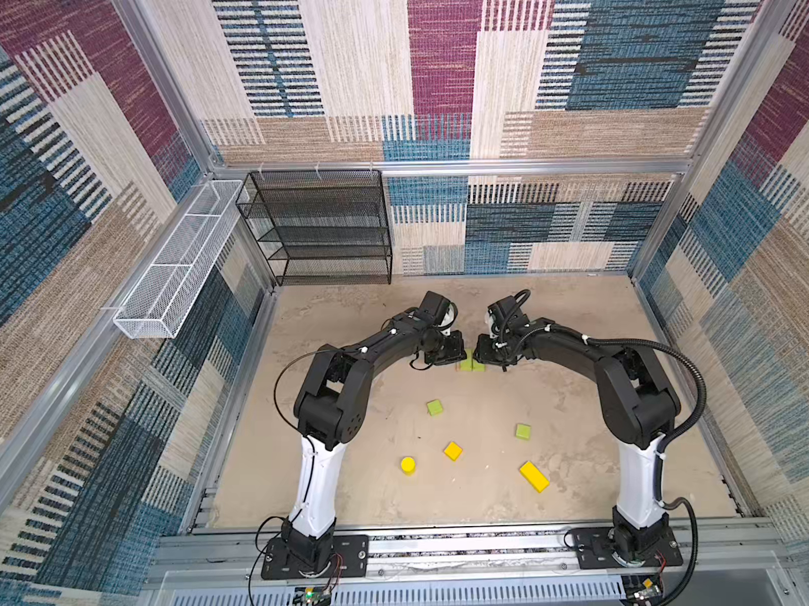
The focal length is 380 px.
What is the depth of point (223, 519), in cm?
79.9
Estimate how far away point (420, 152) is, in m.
0.946
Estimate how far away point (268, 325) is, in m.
1.148
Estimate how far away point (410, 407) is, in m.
0.947
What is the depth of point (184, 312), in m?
0.706
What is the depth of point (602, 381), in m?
0.557
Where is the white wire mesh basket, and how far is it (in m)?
(167, 284), 0.753 m
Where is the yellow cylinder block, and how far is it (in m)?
(409, 466), 0.835 m
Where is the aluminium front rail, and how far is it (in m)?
(744, 564), 0.739 m
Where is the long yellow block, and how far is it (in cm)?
(529, 470), 84.6 cm
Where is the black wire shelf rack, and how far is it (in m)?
(312, 229), 1.126 m
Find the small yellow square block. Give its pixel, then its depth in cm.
(453, 451), 87.3 cm
